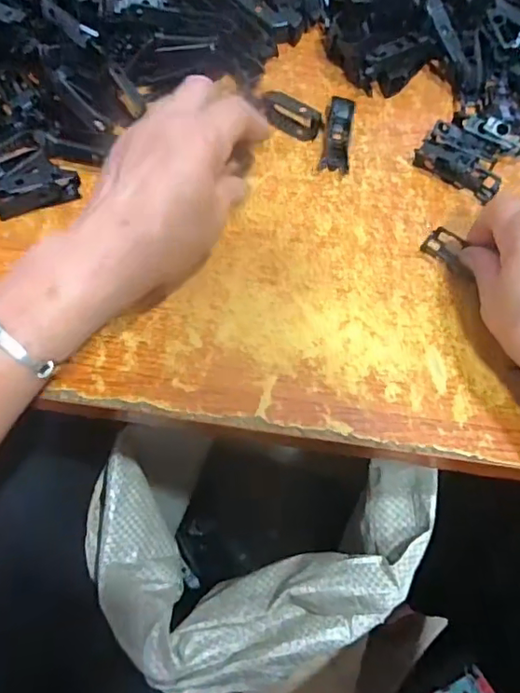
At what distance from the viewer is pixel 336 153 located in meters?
0.381

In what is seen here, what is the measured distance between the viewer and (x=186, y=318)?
1.091ft

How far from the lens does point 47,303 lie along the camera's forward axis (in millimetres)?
256

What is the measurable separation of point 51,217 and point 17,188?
2.6cm

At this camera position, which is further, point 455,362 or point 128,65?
point 128,65

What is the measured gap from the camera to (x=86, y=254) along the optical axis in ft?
0.887

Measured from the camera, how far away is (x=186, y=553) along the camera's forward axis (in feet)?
2.196

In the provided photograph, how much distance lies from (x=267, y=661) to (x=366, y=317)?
0.248 meters

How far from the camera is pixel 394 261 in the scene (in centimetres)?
35.4

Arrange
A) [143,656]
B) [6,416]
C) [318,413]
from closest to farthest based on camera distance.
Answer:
1. [6,416]
2. [318,413]
3. [143,656]

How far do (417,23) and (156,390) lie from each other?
339mm

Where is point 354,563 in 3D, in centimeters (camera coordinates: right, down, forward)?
(6.6, 15.0, 39.0)

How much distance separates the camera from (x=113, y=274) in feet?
0.883

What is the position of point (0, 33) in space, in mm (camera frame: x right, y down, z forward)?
(-177, -214, 369)

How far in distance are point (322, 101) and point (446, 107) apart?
3.83 inches

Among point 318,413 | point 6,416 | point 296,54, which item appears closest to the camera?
point 6,416

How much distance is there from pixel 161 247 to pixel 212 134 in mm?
66

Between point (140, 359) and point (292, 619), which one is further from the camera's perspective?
point (292, 619)

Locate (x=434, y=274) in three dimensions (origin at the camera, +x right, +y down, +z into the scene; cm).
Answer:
(11.4, -4.7, 35.1)

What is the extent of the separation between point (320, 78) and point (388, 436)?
0.938 ft

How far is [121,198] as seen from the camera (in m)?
0.282

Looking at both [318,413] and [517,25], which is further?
[517,25]

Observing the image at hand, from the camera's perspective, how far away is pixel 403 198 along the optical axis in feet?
1.231
